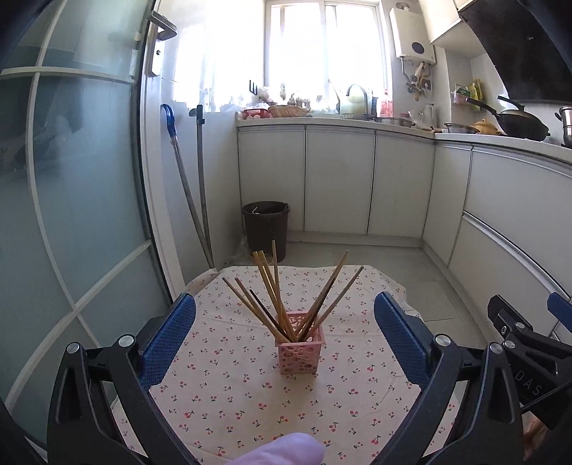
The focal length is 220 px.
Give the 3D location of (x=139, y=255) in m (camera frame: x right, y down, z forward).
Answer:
(-0.320, 0.047, 0.403)

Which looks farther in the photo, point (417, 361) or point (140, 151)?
point (140, 151)

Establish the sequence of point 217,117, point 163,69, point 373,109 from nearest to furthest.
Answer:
point 163,69, point 217,117, point 373,109

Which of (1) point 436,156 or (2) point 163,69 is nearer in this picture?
(2) point 163,69

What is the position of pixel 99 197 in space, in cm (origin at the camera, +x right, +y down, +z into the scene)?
(-33.1, -6.5, 28.2)

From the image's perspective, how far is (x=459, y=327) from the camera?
65.9 cm

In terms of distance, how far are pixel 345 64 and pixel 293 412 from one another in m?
2.14

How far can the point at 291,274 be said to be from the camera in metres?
0.64

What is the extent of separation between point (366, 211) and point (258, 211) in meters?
0.65

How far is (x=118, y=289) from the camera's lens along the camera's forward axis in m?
0.33

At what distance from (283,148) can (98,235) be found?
3.552 feet

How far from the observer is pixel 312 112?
1.54 meters

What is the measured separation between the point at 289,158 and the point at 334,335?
1.02 meters

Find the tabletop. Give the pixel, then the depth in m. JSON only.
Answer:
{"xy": [222, 393], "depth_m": 0.297}

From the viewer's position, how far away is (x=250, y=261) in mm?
1115

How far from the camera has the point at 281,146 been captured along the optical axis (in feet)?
3.92

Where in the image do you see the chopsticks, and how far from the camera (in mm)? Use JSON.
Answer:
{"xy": [275, 297], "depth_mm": 362}

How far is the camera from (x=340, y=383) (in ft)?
1.05

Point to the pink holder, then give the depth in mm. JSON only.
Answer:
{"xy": [301, 352], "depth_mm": 320}

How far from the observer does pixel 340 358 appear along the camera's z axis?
0.37 meters
